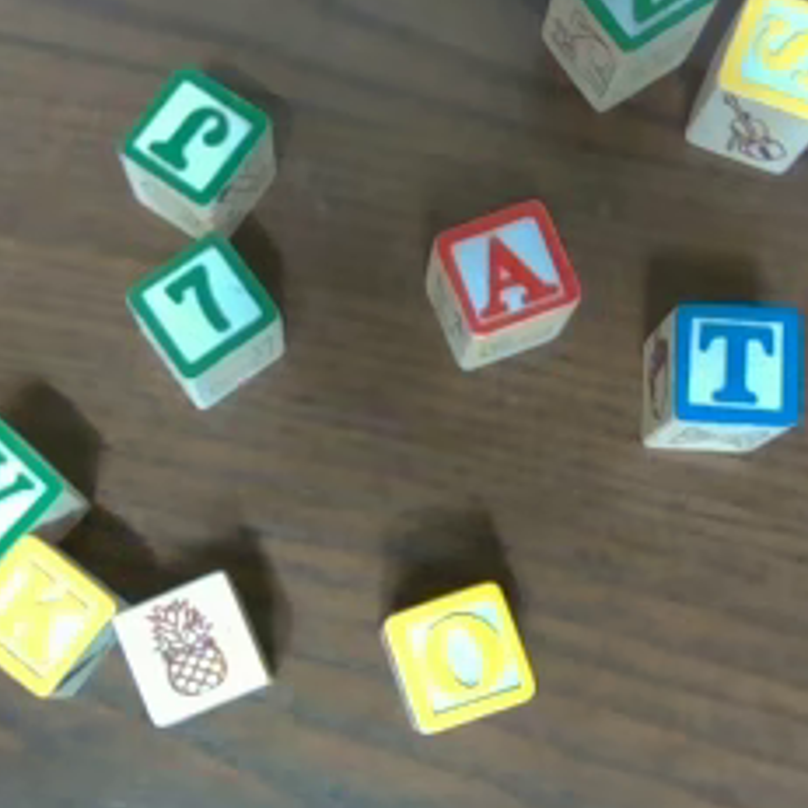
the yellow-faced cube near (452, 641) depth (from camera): 10.8 inches
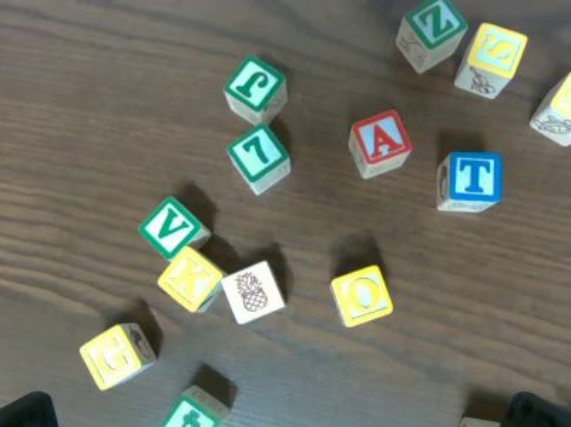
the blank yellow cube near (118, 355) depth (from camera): 11.0 inches
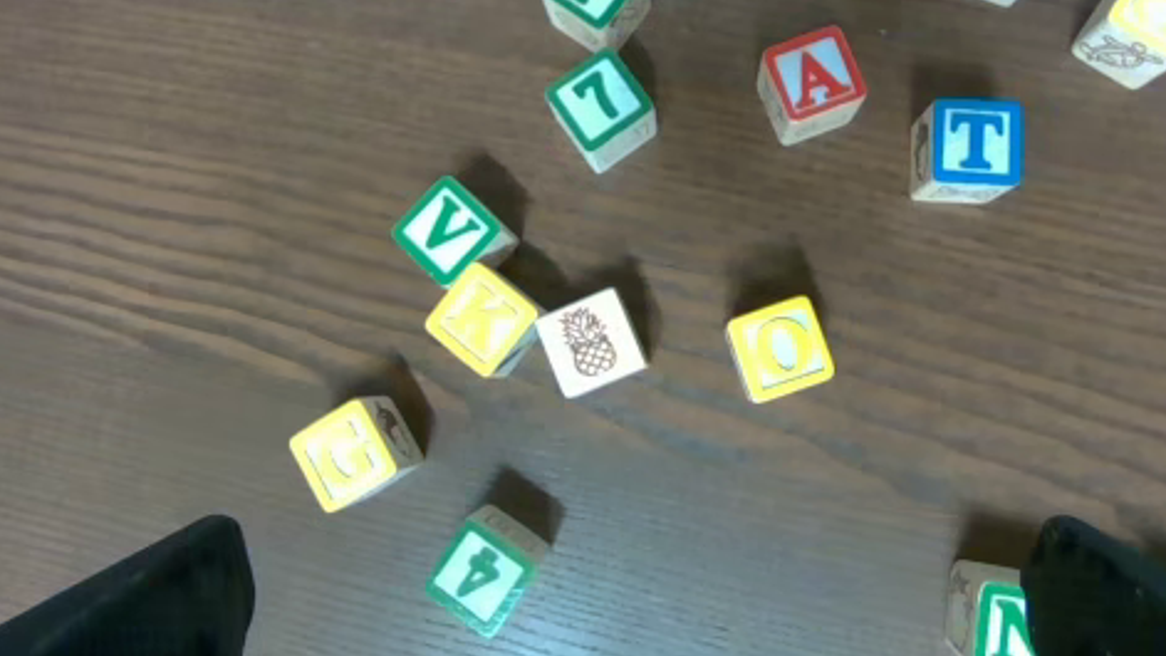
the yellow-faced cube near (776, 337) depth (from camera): 10.8 inches
